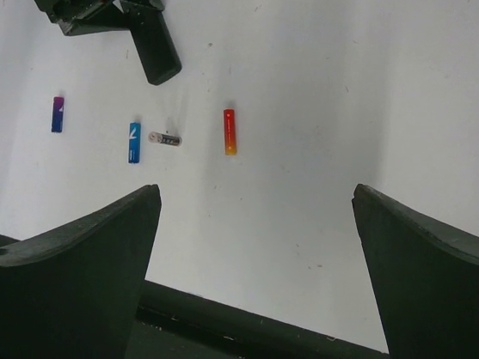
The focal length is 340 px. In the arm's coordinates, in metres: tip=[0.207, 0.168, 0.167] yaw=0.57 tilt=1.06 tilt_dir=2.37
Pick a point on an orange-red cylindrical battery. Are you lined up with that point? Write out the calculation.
Orange-red cylindrical battery: at (230, 144)
Spot straight below the gripper: (324, 195)
Gap right in the image ≈ -0.084 m
Gap up in the image ≈ 0.048 m
Image right, in the arm's axes = (cos(yaw), sin(yaw)) = (cos(0.57), sin(0.57)) = (0.842, 0.540)
Image up, in the arm's axes = (-sin(yaw), cos(yaw)) = (-0.540, 0.842)
Move = gap right × image right + gap up × image up = -0.084 × (0.842, 0.540) + 0.048 × (-0.540, 0.842) = (-0.097, -0.005) m
New position = tip + move = (0.207, 0.168) + (-0.097, -0.005) = (0.110, 0.163) m
Distance to move = √((-0.097)² + (-0.005)²) = 0.097 m
Lined up (within 0.02 m)? 0.097 ≥ 0.02, so no
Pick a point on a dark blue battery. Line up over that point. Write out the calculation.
Dark blue battery: at (135, 130)
Spot straight below the gripper: (324, 195)
Gap right in the image ≈ -0.195 m
Gap up in the image ≈ 0.069 m
Image right, in the arm's axes = (cos(yaw), sin(yaw)) = (cos(0.57), sin(0.57)) = (0.842, 0.540)
Image up, in the arm's axes = (-sin(yaw), cos(yaw)) = (-0.540, 0.842)
Move = gap right × image right + gap up × image up = -0.195 × (0.842, 0.540) + 0.069 × (-0.540, 0.842) = (-0.201, -0.047) m
New position = tip + move = (0.207, 0.168) + (-0.201, -0.047) = (0.006, 0.121) m
Distance to move = √((-0.201)² + (-0.047)²) = 0.206 m
Already lined up (within 0.02 m)? 0.206 ≥ 0.02, so no
